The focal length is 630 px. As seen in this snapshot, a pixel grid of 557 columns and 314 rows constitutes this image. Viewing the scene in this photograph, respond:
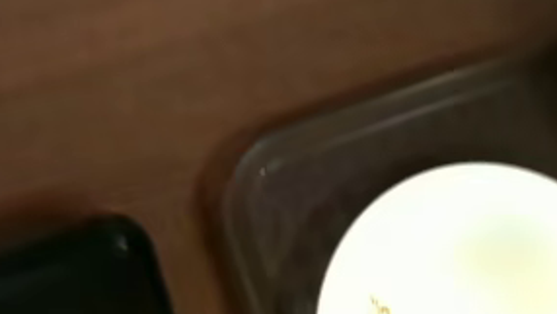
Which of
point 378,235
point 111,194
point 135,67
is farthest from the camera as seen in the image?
point 135,67

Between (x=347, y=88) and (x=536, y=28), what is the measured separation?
138mm

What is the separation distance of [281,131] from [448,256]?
0.122 metres

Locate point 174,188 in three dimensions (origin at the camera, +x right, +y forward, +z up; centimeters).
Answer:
(-6.0, 37.7, -1.8)

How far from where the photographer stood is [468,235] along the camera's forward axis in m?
0.357

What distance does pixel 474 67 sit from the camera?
399mm

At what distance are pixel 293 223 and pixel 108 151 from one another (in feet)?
0.388

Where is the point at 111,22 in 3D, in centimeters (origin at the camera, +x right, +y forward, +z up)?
(-10.7, 41.6, 8.7)

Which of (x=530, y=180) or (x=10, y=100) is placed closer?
(x=530, y=180)

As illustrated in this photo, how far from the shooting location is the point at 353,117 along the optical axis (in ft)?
1.272

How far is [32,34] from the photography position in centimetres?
41.4

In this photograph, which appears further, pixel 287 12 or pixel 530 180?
pixel 287 12

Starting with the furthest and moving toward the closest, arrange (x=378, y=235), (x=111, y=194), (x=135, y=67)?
(x=135, y=67) > (x=111, y=194) > (x=378, y=235)

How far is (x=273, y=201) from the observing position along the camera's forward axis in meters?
0.373

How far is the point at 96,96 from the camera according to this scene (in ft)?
1.308

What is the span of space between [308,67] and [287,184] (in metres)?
0.079

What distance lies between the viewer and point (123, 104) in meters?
0.396

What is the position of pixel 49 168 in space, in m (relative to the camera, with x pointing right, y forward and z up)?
(-0.133, 0.383, -0.006)

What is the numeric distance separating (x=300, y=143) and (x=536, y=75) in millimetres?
161

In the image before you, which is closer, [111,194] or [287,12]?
[111,194]

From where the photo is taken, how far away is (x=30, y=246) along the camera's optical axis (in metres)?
0.364

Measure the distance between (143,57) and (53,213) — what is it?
109mm

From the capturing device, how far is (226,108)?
1.293 ft
